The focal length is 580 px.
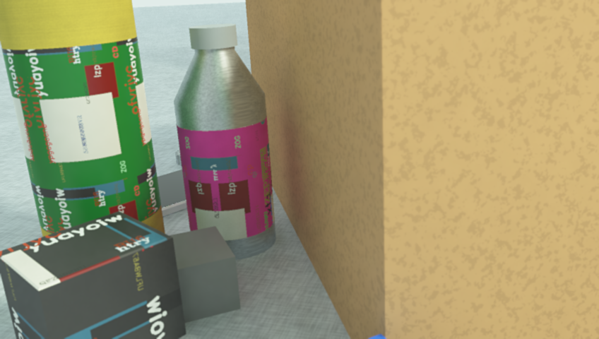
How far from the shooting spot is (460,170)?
0.222 meters

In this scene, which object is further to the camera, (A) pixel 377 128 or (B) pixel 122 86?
(B) pixel 122 86

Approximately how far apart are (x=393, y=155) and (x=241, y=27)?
7.183 ft

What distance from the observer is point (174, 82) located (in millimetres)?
1107

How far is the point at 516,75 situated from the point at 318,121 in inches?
4.70

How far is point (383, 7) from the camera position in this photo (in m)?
0.196

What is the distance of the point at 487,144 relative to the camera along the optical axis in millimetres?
221

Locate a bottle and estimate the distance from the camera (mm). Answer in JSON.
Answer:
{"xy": [225, 144], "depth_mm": 364}

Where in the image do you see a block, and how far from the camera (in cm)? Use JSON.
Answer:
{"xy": [205, 274], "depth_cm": 31.7}

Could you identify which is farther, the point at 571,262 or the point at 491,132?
the point at 571,262

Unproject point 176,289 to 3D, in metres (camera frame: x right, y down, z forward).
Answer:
(-0.064, 0.062, 0.299)

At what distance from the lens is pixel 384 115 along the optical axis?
208mm

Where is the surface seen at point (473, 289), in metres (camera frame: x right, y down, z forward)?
(0.073, 0.050, 0.240)

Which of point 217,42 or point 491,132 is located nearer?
point 491,132

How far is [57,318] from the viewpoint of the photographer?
25.5 centimetres

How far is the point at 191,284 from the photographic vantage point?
0.315 metres

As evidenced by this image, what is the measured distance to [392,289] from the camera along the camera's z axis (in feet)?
0.759

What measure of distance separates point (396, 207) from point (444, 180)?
0.021m

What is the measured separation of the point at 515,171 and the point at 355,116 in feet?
0.221
